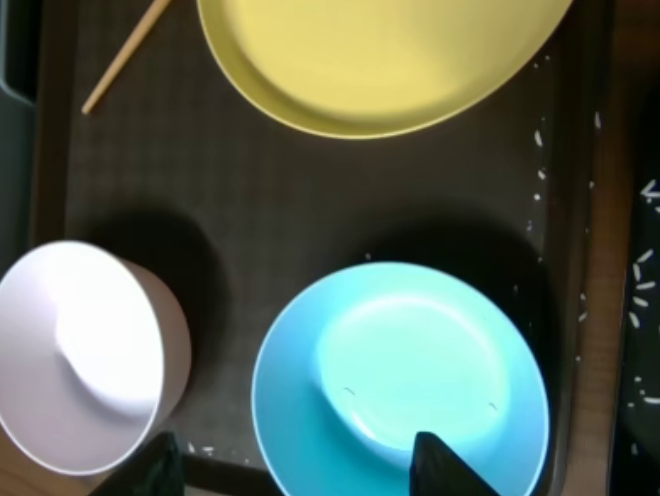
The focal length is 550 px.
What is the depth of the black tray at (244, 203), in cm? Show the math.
Real size ≈ 30.3 cm
Opposite edges: (34, 223), (582, 249)
Size in the image = √((582 − 34)² + (249 − 223)²) = 549 px
Depth = focal length × real size ÷ size in the image = 550 × 30.3 ÷ 549 = 30.4 cm
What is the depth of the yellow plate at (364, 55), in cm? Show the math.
Real size ≈ 14.8 cm
Opposite edges: (217, 57), (528, 57)
Size in the image = 528 − 217 = 311 px
Depth = focal length × real size ÷ size in the image = 550 × 14.8 ÷ 311 = 26.2 cm
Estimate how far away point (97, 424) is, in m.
0.315
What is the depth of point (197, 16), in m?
0.304
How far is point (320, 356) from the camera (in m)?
0.273
